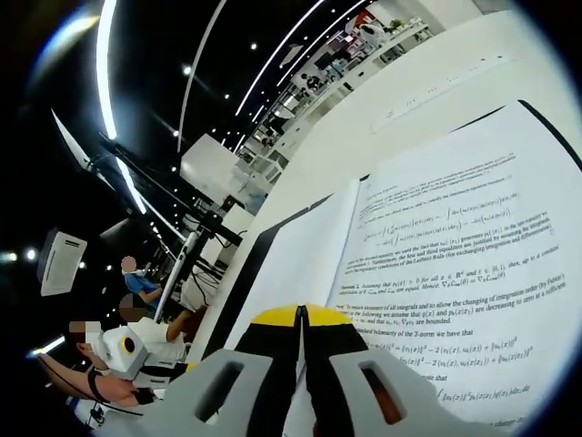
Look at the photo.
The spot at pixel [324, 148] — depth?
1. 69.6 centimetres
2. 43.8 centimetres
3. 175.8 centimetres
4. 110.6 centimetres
2. 43.8 centimetres
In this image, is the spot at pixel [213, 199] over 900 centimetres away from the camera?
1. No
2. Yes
1. No
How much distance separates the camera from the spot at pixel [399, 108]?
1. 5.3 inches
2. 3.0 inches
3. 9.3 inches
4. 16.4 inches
3. 9.3 inches
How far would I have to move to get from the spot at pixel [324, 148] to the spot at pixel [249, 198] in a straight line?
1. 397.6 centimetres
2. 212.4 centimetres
1. 397.6 centimetres
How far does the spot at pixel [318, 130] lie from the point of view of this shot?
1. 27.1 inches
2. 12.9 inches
1. 27.1 inches
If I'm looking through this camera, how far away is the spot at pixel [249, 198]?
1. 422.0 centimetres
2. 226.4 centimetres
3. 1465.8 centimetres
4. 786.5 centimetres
1. 422.0 centimetres
